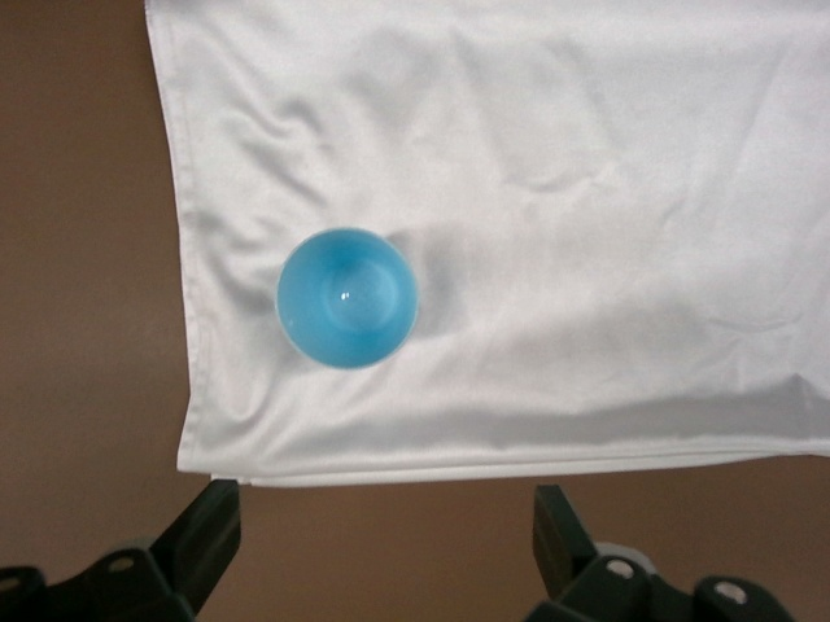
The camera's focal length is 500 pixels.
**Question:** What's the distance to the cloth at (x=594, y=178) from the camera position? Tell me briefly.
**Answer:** The camera depth at the cloth is 35.0 cm.

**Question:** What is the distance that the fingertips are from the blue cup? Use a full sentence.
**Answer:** From the fingertips, the distance to the blue cup comes to 20.1 cm.

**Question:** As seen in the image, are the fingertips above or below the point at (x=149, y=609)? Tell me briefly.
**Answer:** The fingertips appear above the point at (x=149, y=609) in the image.

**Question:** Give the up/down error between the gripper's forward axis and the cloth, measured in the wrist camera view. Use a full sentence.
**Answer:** From the hand camera's perspective, the cloth is offset from the gripper centerline by 14.2 cm up.

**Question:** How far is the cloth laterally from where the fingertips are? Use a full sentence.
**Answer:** I need to move sideways to line up with the cloth, and the move is 13.3 cm to the right.

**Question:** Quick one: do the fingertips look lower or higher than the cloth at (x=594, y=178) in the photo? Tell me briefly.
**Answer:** In the photo, the fingertips appear lower than the cloth at (x=594, y=178).

